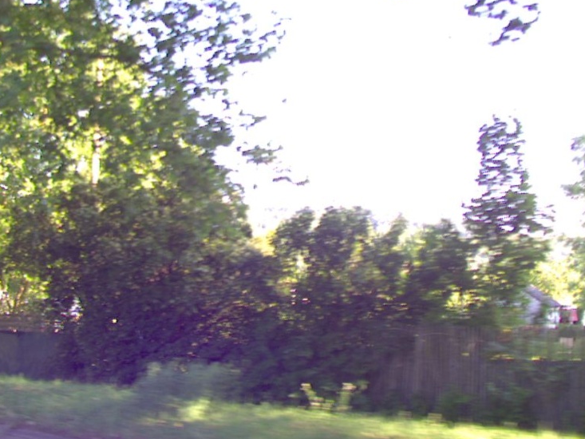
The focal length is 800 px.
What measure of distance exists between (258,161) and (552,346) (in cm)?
576

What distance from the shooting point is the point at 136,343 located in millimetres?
17968

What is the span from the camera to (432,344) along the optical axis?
14.6m

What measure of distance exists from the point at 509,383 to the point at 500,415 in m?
0.59

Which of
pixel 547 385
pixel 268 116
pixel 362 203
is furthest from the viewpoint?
pixel 362 203

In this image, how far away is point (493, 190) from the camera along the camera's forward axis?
591 inches

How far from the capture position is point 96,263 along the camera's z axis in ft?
55.9

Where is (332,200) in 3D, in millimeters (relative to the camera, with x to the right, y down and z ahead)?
(799, -364, 16568)

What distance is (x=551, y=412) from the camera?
43.5 feet

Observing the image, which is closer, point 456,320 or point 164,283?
point 456,320

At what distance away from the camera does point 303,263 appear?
17.8 meters

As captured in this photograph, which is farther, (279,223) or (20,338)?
(20,338)

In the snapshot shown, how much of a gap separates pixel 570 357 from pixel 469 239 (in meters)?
2.89

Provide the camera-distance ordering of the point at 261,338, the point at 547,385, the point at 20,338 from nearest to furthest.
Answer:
the point at 547,385
the point at 261,338
the point at 20,338

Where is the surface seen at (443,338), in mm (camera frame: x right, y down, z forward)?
(2705, 2088, 14579)

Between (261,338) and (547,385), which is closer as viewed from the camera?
(547,385)

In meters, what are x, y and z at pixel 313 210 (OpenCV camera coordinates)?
(0.39, -0.17, 16.44)

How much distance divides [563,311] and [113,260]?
905 cm

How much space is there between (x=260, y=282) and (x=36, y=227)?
521cm

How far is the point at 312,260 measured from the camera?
1626 centimetres

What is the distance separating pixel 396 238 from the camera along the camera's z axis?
15.4 metres

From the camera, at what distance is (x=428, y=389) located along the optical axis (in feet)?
47.8

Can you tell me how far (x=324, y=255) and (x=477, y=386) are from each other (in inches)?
150
